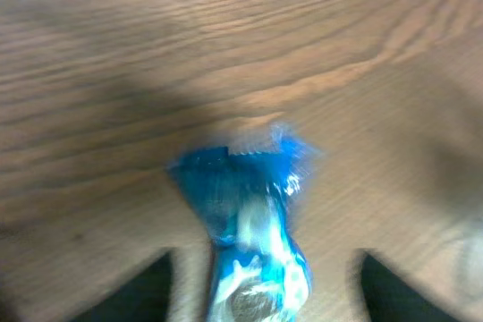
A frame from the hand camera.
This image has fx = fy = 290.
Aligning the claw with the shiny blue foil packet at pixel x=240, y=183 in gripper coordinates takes 15 millimetres to the left and 20 millimetres down.
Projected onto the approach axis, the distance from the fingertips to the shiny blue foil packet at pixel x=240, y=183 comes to 86 millimetres.
